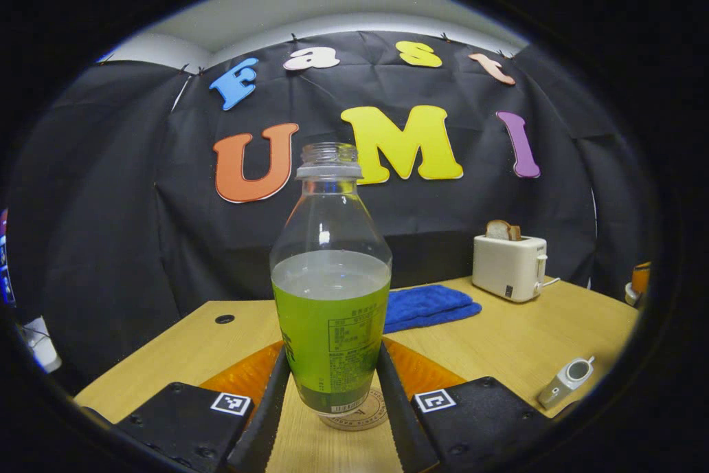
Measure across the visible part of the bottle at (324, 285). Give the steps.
True size ≈ 5.5 cm
Endpoints: (272, 283), (389, 288)
Size in the image = √((389 − 272)² + (288 − 283)²) = 117 px
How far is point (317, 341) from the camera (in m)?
0.097
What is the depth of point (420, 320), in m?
0.361
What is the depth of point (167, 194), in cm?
60.1
